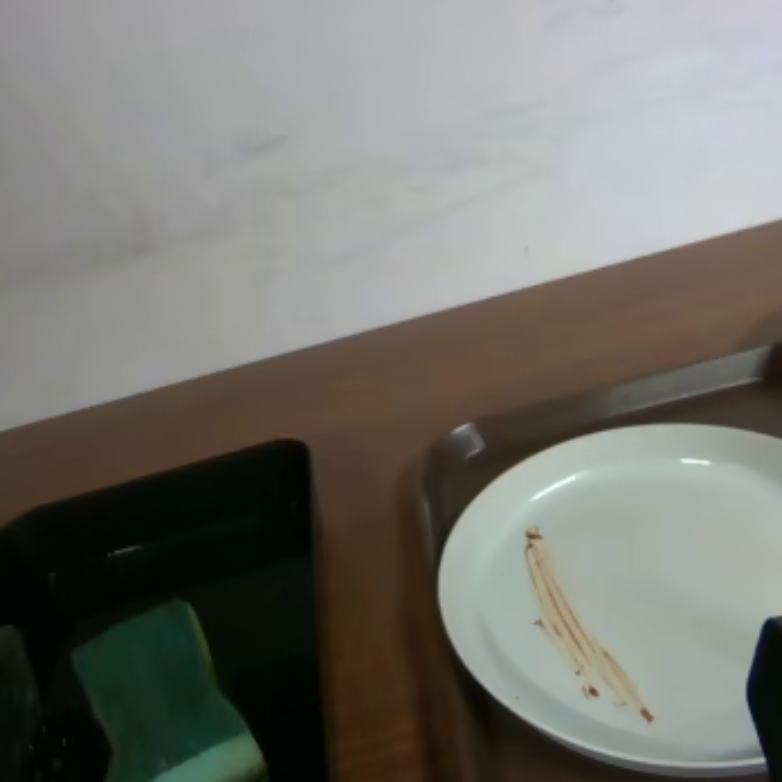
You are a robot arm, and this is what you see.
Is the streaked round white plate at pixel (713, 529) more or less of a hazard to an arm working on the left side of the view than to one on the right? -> Less
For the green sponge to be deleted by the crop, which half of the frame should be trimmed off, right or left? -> Left
